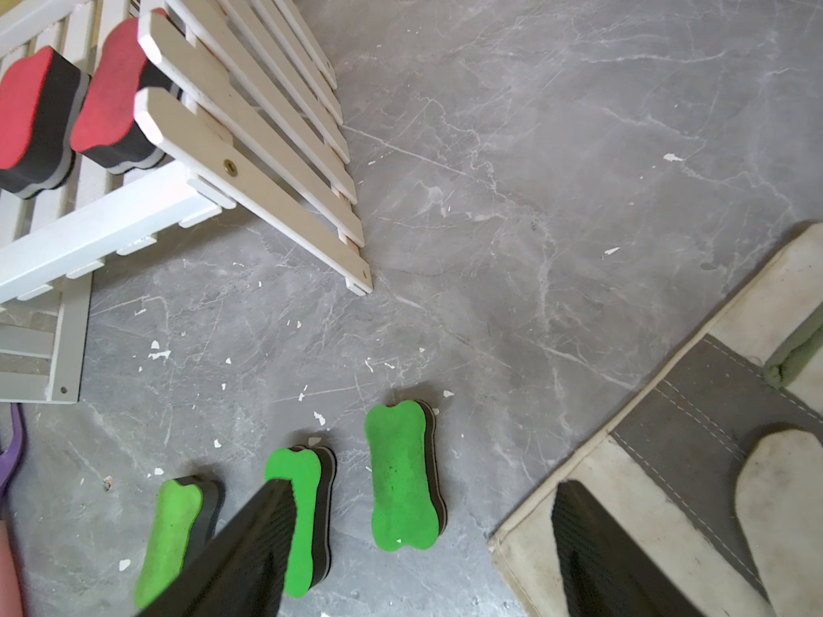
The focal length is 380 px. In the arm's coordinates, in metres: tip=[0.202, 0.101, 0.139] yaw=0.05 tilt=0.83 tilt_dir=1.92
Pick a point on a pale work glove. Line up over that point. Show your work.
Pale work glove: at (741, 470)
Spot straight below the gripper: (491, 456)
Offset right in the picture ≈ 0.118 m
Offset up in the picture ≈ -0.001 m
Picture right, in the arm's axes = (cos(yaw), sin(yaw)) = (cos(0.05), sin(0.05)) = (0.999, 0.050)
Picture up, in the arm's axes = (-sin(yaw), cos(yaw)) = (-0.050, 0.999)
Move = offset right · picture right + offset up · picture up = 0.118 · (0.999, 0.050) + (-0.001) · (-0.050, 0.999) = (0.118, 0.005) m
Target = tip + move = (0.202, 0.101) + (0.118, 0.005) = (0.320, 0.106) m
Distance to move = √(0.118² + 0.005²) = 0.118 m
Lined up before the move (within 0.02 m)? 0.118 ≥ 0.02, so no
